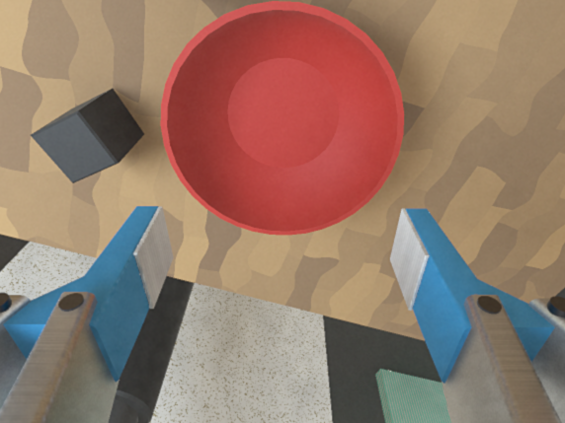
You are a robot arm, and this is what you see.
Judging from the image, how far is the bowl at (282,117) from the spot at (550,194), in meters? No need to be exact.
Just about 0.18 m.
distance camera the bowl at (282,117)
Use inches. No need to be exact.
Depth: 8 in.
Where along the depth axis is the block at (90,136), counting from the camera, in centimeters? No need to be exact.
17 cm from the camera.
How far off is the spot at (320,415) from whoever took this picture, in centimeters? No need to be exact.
Close to 61 cm.
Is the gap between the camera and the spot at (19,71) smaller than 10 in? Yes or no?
Yes.
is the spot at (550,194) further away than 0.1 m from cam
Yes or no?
Yes.
